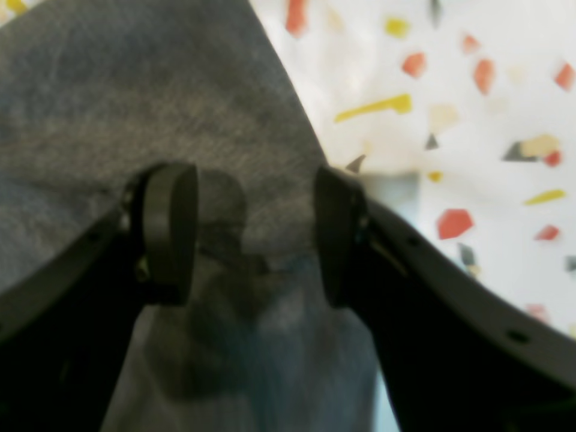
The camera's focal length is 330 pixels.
viewer distance to pixel <394, 18>: 12.9 centimetres
viewer distance to pixel <429, 141>: 13.5 centimetres
viewer distance to pixel <552, 310>: 14.3 centimetres
viewer distance to pixel <216, 170>: 12.6 centimetres
viewer distance to pixel <503, 129>: 13.3 centimetres
viewer distance to pixel <43, 300>: 5.5 centimetres
